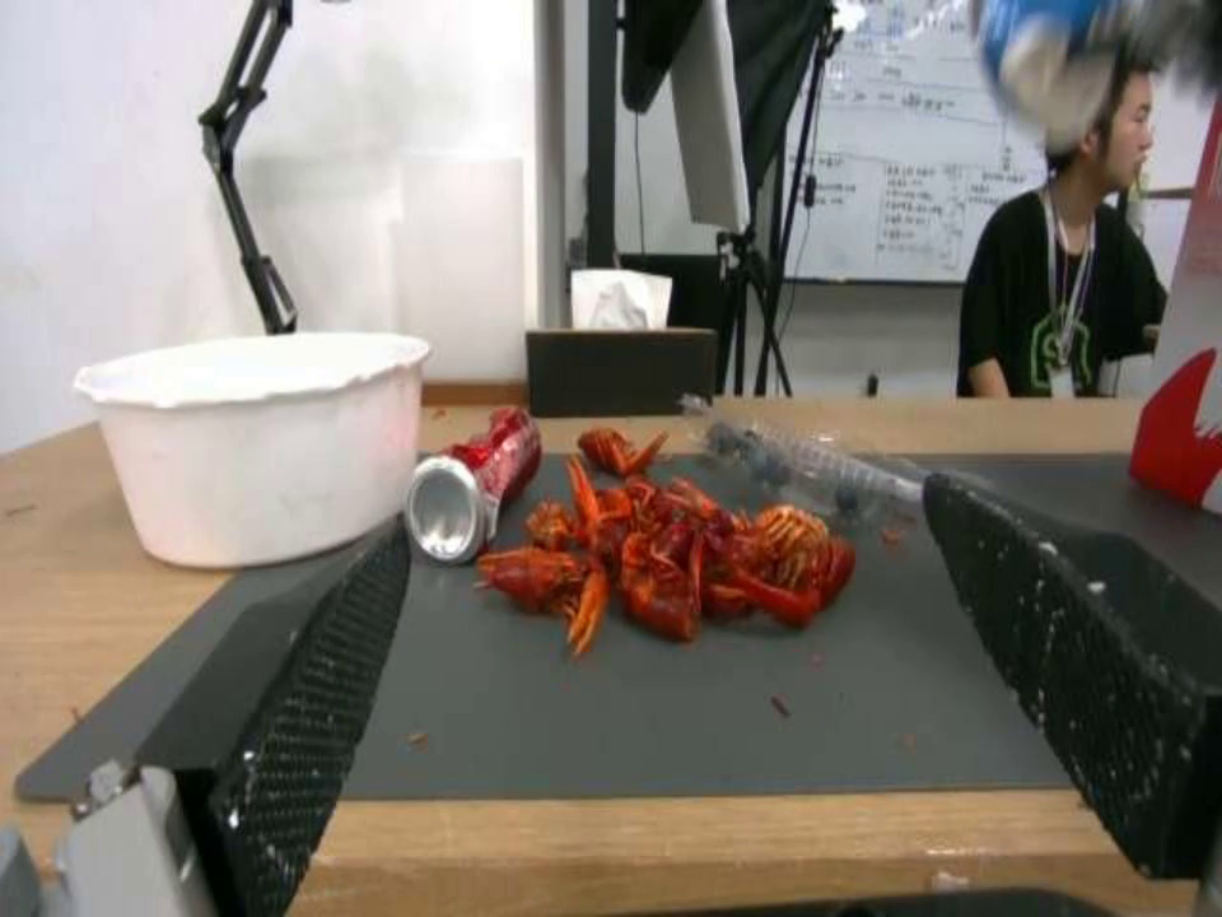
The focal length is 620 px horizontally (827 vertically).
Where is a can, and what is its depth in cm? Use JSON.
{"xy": [460, 492], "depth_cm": 39.7}
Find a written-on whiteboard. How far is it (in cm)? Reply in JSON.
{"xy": [914, 161], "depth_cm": 245.9}
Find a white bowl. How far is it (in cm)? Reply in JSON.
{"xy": [261, 450], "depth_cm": 37.5}
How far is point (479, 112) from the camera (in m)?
0.782
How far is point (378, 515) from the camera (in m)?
0.447
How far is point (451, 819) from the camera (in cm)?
23.2
